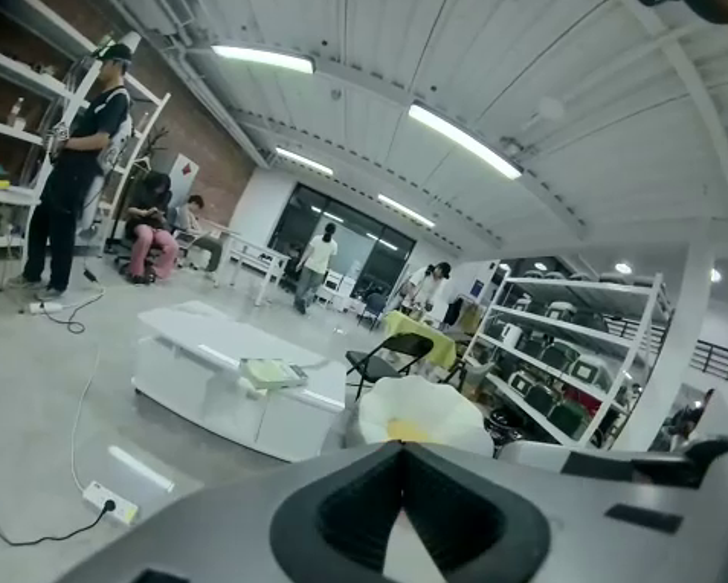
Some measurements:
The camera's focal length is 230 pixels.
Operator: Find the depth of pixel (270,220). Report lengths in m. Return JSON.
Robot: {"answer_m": 5.350}
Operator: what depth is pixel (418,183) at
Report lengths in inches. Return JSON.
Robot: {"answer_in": 159.1}
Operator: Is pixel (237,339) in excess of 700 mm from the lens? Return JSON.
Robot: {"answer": true}
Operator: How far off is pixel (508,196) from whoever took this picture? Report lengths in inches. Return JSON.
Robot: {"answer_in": 112.4}
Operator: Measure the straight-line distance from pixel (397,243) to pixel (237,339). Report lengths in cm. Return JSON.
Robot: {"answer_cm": 470.1}
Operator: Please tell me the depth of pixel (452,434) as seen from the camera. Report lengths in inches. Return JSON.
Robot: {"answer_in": 49.5}
